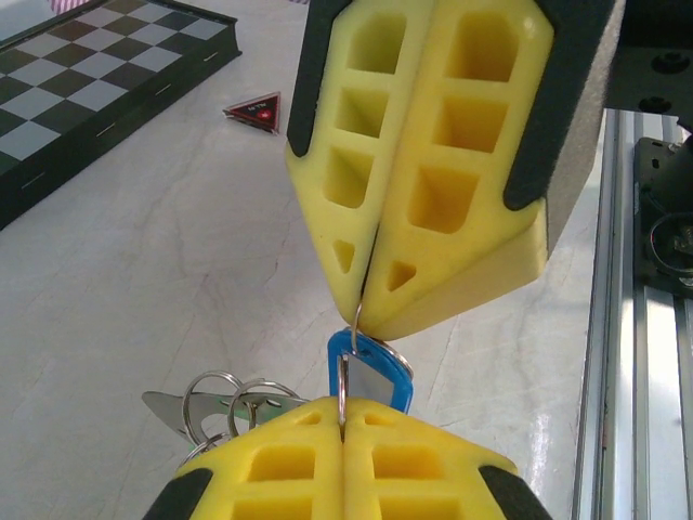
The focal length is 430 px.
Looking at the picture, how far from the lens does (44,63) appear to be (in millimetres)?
430

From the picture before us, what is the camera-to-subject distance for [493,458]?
2.59 inches

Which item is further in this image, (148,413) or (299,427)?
(148,413)

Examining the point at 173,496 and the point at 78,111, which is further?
the point at 78,111

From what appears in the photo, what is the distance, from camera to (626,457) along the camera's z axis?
25.8cm

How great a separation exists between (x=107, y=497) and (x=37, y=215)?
0.248 m

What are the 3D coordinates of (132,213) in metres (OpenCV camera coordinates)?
(-0.179, -0.041, 0.365)

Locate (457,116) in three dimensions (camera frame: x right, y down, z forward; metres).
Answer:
(0.019, -0.024, 0.069)

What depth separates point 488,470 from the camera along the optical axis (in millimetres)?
63

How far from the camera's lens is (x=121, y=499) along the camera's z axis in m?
0.235

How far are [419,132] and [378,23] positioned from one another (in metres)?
0.022

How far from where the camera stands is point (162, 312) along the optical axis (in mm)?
307

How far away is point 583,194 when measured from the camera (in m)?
0.402

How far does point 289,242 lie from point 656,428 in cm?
28.6

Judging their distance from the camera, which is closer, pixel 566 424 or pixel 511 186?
pixel 511 186

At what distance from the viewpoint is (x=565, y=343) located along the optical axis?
304 millimetres

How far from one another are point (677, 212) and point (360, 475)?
40.7 cm

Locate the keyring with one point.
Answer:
[342,385]
